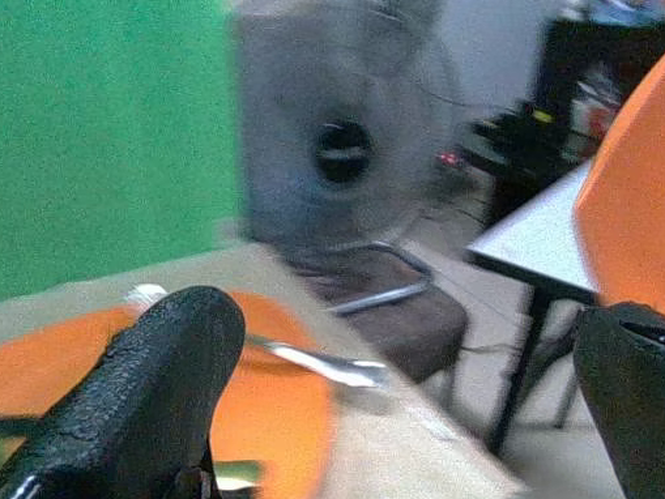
From the camera's viewpoint, the closer of the fork at pixel <320, 362> and the surface at <325, 333> is the fork at pixel <320, 362>.
The surface at <306, 252> sits 91.4 cm from the camera.
The depth of the surface at <105, 105> is 41.8 cm.
As far as I can tell, the surface at <367, 302> is 91.2 cm from the camera.
In this image, the surface at <325, 466> is behind the surface at <156, 314> by roughly 19.1 cm.
